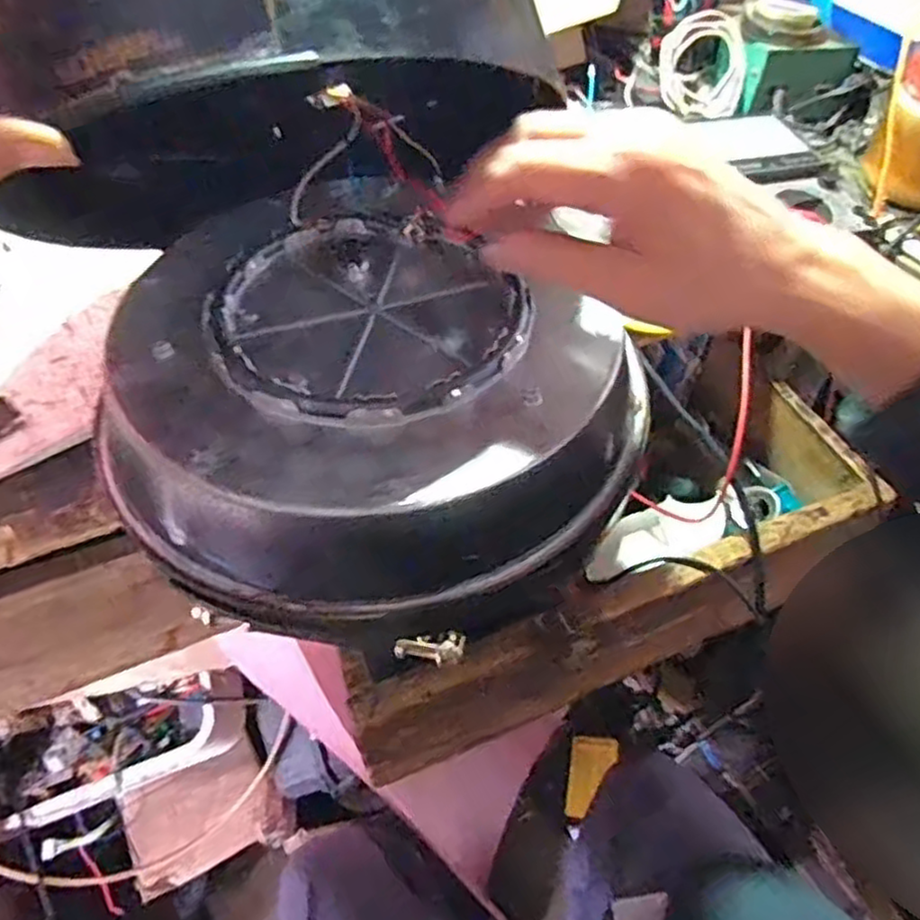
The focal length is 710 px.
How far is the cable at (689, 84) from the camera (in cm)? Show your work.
Edges: (702, 10), (702, 119)
Physical size ≈ 10.8 cm
Size in the image = 119 − 10 = 109 px
Distance from the camera = focal length × physical size / size in the image = 710 × 10.8 / 109 = 70.3 cm
